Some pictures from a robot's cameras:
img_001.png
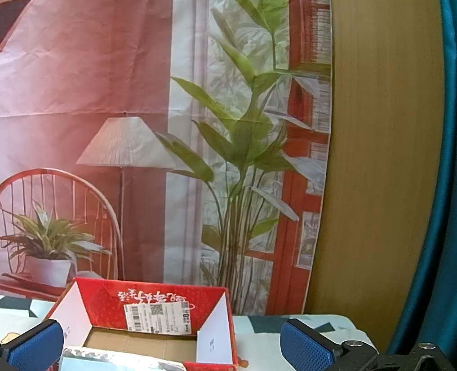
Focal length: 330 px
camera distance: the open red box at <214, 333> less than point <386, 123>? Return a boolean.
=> True
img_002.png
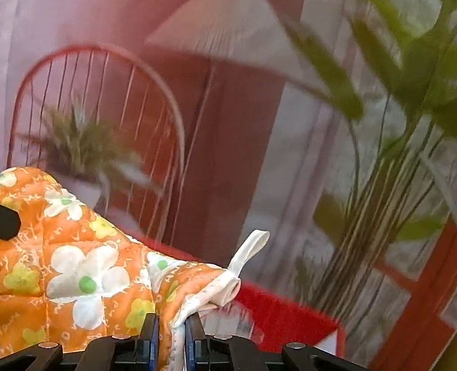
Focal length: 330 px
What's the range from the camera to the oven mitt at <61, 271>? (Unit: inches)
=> 6.5 inches
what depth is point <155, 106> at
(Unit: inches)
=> 20.5 inches
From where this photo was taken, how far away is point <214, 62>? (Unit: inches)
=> 18.9 inches
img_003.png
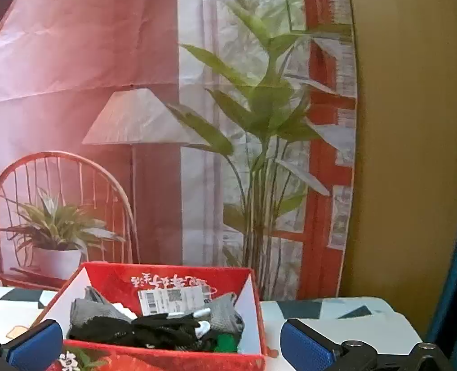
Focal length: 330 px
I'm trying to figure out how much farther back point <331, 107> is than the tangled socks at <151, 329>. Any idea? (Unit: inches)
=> 12.6 inches
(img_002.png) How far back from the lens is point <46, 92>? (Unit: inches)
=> 23.0 inches
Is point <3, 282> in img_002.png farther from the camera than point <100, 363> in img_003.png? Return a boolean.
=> False
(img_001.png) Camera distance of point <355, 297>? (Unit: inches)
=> 33.9 inches
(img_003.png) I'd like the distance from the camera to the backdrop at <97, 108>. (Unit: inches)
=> 28.6 inches
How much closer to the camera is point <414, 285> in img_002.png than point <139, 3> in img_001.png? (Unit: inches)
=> 11.4 inches
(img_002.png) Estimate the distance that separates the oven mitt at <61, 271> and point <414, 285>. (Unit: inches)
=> 19.0 inches
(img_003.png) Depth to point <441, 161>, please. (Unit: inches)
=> 26.1 inches
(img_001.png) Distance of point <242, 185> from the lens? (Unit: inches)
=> 32.9 inches
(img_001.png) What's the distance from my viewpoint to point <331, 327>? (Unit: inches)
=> 29.5 inches
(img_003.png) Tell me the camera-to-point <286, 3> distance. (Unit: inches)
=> 27.0 inches
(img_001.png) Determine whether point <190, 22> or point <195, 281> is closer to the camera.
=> Point <190, 22>
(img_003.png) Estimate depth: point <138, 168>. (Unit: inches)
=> 29.8 inches
